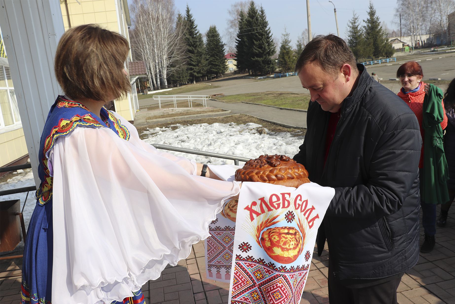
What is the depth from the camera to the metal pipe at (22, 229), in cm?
386.7
